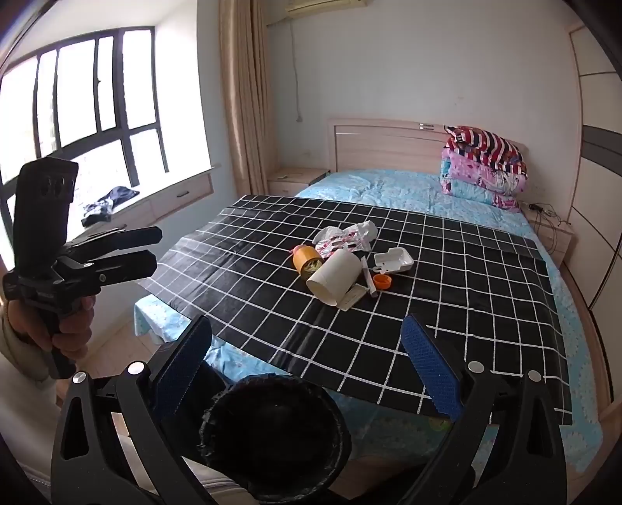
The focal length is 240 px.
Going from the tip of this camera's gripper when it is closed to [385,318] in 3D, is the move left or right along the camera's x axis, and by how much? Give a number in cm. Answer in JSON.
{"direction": "right", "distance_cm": 10.5}

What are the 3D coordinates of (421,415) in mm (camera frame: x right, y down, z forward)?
(121, 176, 196)

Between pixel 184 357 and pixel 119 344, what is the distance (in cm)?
160.8

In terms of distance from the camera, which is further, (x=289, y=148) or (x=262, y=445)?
(x=289, y=148)

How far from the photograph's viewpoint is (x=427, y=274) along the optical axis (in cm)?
38.4

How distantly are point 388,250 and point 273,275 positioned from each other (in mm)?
228

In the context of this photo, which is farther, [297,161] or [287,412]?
[297,161]

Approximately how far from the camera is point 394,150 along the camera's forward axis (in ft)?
6.055

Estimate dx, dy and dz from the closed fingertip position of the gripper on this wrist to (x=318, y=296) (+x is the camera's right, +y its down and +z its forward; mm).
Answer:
(12, 28, 226)

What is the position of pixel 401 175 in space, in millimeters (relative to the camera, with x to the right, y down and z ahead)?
(764, -654, 1824)

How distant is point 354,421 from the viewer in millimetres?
410

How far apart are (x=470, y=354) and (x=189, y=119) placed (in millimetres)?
2214

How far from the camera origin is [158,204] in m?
1.376

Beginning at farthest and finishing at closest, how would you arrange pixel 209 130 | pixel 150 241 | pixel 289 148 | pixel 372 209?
pixel 289 148
pixel 209 130
pixel 372 209
pixel 150 241

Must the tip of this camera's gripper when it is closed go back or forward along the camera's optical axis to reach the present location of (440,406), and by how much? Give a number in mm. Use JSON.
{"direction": "back", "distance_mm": 64}

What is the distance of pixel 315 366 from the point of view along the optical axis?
27.0 centimetres

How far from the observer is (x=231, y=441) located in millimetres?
315

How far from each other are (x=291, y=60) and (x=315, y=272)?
2.427 meters

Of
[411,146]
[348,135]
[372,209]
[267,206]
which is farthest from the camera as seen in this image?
[348,135]

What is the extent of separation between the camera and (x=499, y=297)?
0.306 metres

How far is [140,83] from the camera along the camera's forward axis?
54.02 inches

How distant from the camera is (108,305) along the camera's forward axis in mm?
1110

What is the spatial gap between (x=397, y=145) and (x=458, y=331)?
1.934 meters

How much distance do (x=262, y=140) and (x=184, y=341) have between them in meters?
2.178

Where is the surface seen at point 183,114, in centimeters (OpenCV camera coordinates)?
(-110.4, -121.6, 160.7)

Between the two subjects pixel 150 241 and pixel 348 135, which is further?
pixel 348 135

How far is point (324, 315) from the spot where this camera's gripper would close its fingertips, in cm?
21.5
